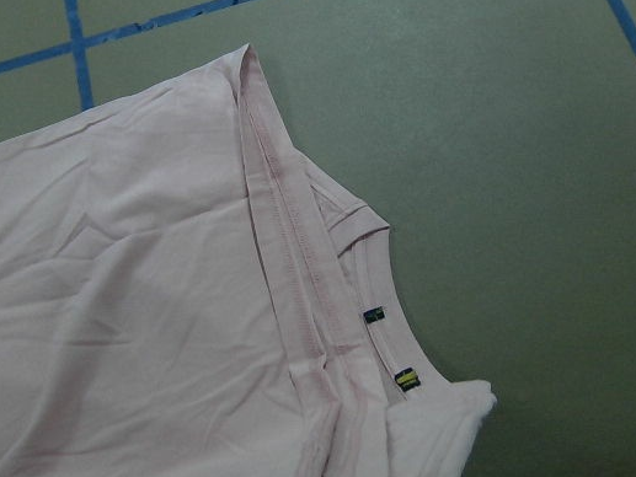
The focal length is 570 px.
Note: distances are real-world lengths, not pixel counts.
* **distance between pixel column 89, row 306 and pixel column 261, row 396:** 0.130 m.
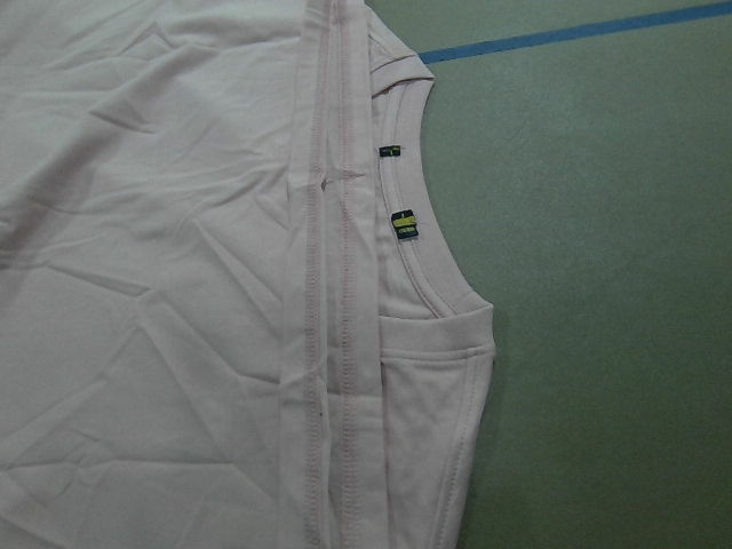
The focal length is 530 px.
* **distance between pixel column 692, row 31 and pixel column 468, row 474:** 0.287 m.
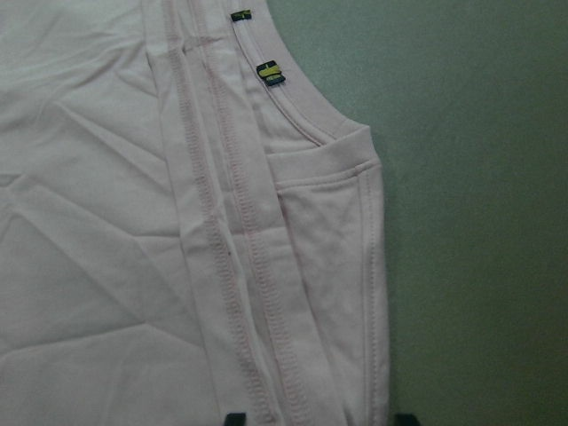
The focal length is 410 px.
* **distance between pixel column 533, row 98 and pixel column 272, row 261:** 0.163 m.
